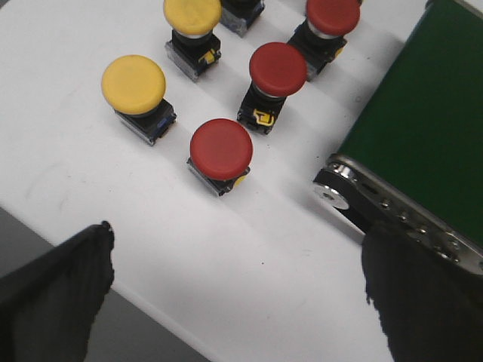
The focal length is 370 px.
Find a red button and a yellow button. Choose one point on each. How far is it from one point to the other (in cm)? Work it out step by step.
Red button: pixel (220, 146), depth ≈ 22.2 cm
Yellow button: pixel (133, 79), depth ≈ 22.5 cm
Offset across the image ≈ 6.7 cm
Depth offset = 22.5 - 22.2 = 0.3 cm
Straight-line distance = √(offset across the image² + depth offset²) = √(6.7² + 0.3²) = 6.7 cm
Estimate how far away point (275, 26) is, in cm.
32.8
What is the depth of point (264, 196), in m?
0.294
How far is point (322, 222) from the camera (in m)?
0.296
